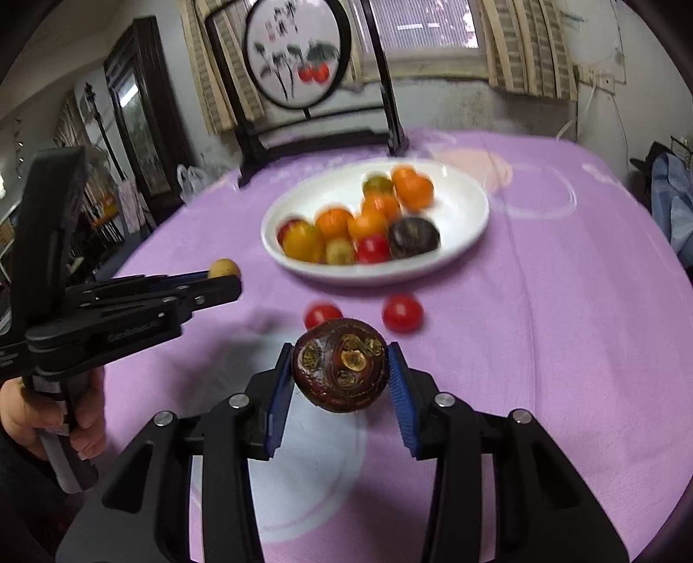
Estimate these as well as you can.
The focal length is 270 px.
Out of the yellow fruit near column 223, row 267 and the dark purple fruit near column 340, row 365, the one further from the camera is the yellow fruit.
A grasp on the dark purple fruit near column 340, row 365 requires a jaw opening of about 3.9 centimetres.
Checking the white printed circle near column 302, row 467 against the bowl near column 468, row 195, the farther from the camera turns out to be the bowl.
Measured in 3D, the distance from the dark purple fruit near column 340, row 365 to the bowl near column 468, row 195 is 26.2 centimetres.
